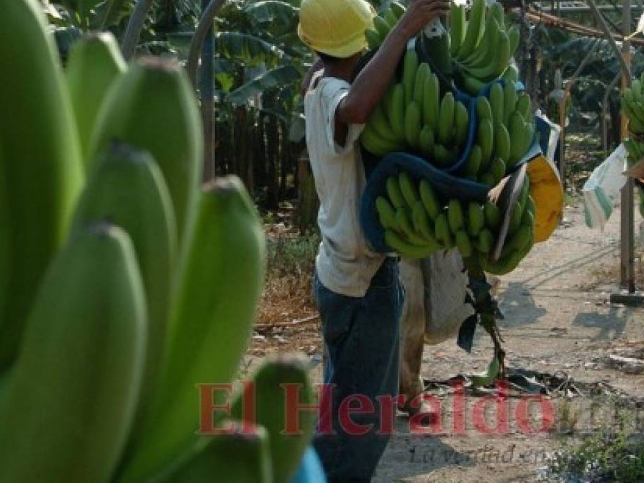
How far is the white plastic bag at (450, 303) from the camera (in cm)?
472.7
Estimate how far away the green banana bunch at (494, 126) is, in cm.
364.6
